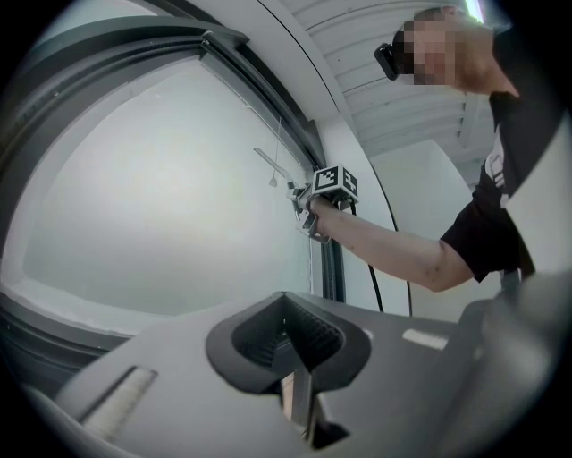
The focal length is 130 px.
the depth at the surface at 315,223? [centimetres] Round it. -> Approx. 29 centimetres
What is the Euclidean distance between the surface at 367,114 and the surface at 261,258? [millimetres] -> Approx. 1900 millimetres
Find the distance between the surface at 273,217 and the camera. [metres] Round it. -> Approx. 0.41 metres
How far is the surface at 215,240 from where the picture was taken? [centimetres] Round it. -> Approx. 24 centimetres
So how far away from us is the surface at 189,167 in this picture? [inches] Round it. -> Approx. 9 inches
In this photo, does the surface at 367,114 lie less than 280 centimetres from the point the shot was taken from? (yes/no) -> Yes
